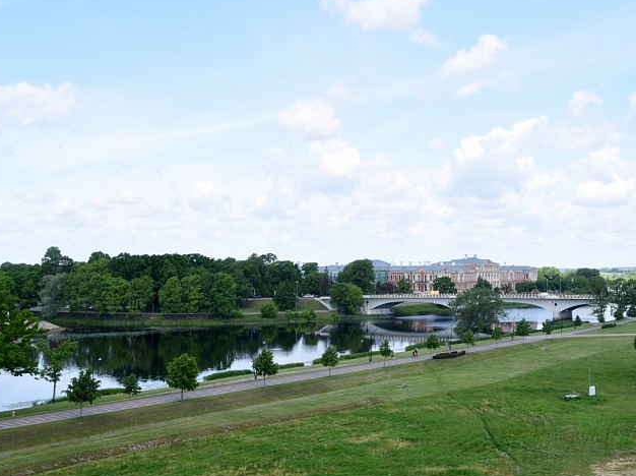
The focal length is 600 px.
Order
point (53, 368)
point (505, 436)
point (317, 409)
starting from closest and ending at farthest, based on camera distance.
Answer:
point (505, 436)
point (317, 409)
point (53, 368)

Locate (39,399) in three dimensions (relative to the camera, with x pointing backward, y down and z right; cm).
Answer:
(-5895, 1543, -2665)

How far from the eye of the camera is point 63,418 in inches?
1588

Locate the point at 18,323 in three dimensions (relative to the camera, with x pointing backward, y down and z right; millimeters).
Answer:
(-42415, 5921, -20581)

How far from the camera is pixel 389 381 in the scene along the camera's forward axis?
2080 inches

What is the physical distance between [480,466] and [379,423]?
9382mm

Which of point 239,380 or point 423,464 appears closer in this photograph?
point 423,464

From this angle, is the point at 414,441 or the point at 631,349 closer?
the point at 414,441

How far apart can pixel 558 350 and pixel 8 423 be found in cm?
5743

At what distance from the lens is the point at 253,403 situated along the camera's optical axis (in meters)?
44.8

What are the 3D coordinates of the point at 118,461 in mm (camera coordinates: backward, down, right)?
(-29482, 10729, -9573)

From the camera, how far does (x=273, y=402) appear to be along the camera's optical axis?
4523 centimetres

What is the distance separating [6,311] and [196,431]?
1963cm

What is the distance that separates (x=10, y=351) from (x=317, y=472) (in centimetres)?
2469

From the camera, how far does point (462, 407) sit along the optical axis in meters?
40.4

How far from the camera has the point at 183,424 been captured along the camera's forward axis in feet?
124

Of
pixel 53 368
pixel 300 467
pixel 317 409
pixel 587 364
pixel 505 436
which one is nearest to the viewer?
pixel 300 467

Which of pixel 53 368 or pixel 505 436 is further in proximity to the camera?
pixel 53 368

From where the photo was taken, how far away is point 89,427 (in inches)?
1485

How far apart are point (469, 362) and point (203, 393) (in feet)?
96.4

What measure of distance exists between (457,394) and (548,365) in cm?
1871

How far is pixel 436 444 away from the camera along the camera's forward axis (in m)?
31.4

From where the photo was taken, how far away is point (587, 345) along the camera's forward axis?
73760 millimetres
